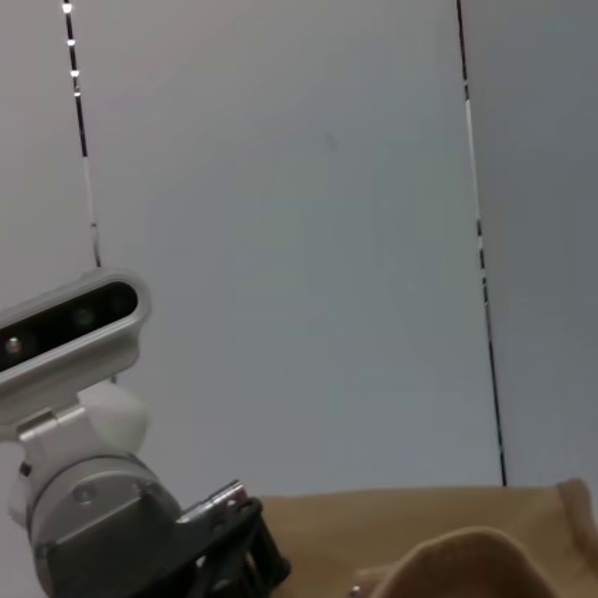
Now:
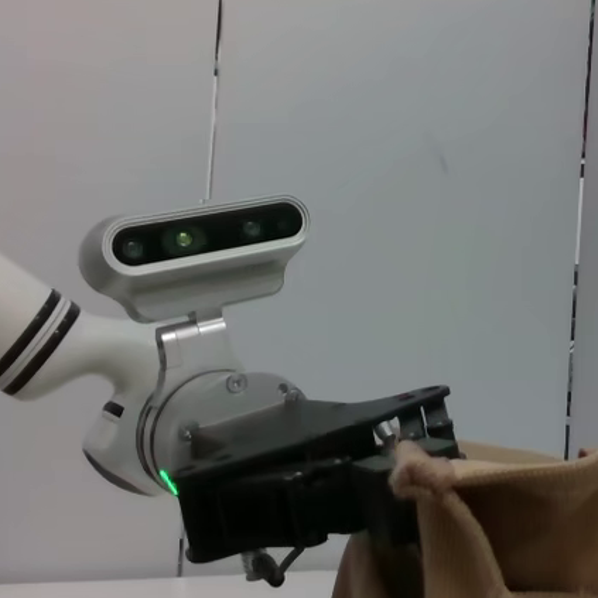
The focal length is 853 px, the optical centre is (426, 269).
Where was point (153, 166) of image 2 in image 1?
[29, 195]
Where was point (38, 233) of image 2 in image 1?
out of view
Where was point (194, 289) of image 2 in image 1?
[37, 387]
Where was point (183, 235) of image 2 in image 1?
[13, 340]
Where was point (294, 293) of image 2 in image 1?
[200, 295]
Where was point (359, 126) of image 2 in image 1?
[236, 117]
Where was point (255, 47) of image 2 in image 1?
[111, 55]
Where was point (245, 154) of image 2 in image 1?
[122, 166]
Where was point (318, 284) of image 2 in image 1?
[223, 282]
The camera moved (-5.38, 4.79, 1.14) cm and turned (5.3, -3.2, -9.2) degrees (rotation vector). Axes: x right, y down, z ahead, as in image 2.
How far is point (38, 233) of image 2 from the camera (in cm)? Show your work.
In image 1: out of view, so can't triangulate
Depth ≈ 76.6 cm
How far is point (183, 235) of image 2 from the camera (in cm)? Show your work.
In image 1: (13, 340)
Lens distortion: small
Without the rotation = (13, 340) rotated by (-5.3, 3.2, 9.2) degrees = (55, 355)
Disparity in x = 55 - 183 = -128 px
Pixels from centre = 55 - 426 = -371 px
Depth = (focal length · move right - pixels from centre · move ahead) / disparity = (853 · (-5.38) - (-371) · 1.14) / (-128) = (-4589.14 - (-422.94)) / (-128) = -4166.2 / (-128) = 32.5 cm
